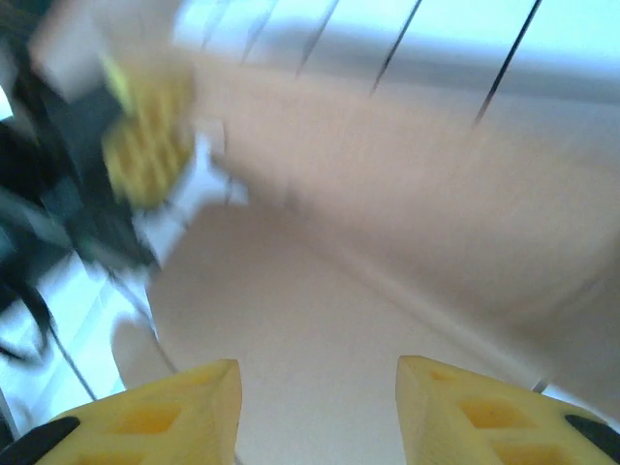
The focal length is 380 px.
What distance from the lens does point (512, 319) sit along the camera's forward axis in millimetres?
220

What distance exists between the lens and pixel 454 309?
0.780ft

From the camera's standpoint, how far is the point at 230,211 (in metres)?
0.37

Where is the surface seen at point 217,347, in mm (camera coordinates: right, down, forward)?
(-78, 93, 322)

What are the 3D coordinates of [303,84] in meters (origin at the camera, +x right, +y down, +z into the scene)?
(-0.006, -0.151, 0.380)

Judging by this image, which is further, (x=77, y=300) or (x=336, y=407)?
(x=77, y=300)

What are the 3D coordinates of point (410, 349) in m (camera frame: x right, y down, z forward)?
(0.064, 0.072, 0.243)

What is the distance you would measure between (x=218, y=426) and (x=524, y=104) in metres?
0.28

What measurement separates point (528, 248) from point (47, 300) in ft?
1.78

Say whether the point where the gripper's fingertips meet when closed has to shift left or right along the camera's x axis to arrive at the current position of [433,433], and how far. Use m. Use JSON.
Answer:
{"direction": "right", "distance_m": 0.020}

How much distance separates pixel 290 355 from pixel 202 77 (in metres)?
0.37

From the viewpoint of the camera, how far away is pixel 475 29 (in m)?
0.30

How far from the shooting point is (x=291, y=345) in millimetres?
288

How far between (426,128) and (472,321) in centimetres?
14.8

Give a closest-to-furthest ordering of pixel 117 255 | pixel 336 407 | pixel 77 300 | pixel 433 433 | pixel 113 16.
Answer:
pixel 433 433 < pixel 117 255 < pixel 336 407 < pixel 77 300 < pixel 113 16

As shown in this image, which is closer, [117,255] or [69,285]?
[117,255]

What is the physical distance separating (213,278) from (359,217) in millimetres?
149

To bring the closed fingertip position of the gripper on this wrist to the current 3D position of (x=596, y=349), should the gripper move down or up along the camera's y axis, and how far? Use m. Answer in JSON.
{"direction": "down", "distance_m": 0.024}

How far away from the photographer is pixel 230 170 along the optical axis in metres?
0.39

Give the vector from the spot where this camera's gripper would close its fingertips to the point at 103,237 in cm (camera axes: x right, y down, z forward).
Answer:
(-9.9, -3.4, 8.6)

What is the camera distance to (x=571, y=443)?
55 millimetres

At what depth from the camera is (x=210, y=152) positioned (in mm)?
419

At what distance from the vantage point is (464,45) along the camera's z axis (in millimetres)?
299

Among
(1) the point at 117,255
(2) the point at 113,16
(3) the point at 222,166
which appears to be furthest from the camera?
(2) the point at 113,16

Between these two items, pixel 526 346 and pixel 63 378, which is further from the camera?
pixel 63 378

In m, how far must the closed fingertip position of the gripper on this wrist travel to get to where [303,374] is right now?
0.19

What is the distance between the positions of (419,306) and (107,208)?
0.19 meters
